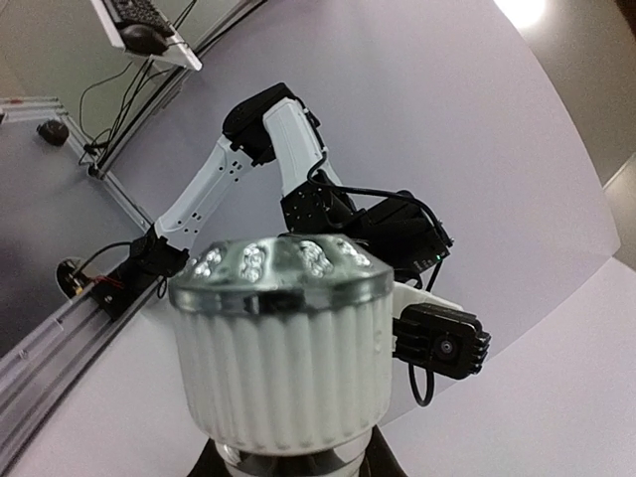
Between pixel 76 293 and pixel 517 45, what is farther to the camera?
pixel 517 45

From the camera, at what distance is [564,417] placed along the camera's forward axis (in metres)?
0.560

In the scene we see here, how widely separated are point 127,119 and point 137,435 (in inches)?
25.05

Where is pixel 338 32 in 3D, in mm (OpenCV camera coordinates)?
(56, -423, 612)

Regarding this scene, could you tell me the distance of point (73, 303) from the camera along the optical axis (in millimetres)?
462

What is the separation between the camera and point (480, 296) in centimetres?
80.9

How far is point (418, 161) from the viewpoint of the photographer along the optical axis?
0.700 m

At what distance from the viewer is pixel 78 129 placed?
72.8 cm

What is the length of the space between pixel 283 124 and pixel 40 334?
458 mm

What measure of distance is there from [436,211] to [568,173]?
1.260 ft

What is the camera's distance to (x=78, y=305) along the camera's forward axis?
46.9cm

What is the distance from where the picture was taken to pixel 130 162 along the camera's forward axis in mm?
721

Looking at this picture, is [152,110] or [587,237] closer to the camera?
[152,110]

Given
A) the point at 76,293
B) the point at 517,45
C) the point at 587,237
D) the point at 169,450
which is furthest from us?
the point at 587,237

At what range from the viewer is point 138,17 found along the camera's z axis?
0.521m

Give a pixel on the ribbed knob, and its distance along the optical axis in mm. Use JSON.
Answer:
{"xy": [283, 343], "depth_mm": 49}

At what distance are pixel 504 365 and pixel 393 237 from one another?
816 millimetres

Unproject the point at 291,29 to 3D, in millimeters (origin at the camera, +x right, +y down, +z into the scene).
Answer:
(-39, -430, 613)
